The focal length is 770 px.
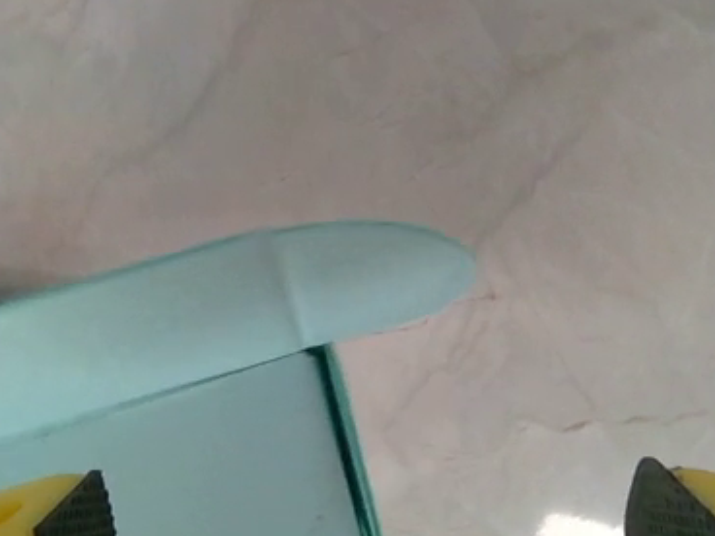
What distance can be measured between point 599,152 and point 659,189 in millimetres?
23

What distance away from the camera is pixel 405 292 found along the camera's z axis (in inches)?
4.78

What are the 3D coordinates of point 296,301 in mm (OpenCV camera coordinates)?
(-9, 5, 119)

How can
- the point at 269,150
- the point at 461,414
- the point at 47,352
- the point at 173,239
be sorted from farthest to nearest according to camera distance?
the point at 173,239, the point at 269,150, the point at 461,414, the point at 47,352

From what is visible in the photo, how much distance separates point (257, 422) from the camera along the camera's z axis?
0.437ft

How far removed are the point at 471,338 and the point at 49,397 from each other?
19.6cm

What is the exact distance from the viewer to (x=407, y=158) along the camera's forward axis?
0.306 metres

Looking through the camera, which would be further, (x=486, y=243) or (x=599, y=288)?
(x=486, y=243)

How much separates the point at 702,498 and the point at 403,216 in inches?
9.32

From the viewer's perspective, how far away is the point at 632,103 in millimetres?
237

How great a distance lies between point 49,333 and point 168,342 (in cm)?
1.8

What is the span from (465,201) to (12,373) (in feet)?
0.649

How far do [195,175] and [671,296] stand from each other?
0.266 m

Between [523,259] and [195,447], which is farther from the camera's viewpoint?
[523,259]

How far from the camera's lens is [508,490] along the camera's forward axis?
28.9 centimetres

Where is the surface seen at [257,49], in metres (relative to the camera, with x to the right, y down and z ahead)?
(-0.049, -0.107, 0.367)

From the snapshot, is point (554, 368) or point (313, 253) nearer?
point (313, 253)

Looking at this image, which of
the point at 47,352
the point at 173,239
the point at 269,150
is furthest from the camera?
the point at 173,239

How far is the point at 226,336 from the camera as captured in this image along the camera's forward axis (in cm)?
12.0

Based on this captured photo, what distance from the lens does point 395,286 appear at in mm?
121

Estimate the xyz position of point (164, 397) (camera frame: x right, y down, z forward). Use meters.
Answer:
(-0.032, 0.022, 0.130)

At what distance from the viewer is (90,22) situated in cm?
48.7

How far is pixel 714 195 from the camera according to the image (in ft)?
0.729
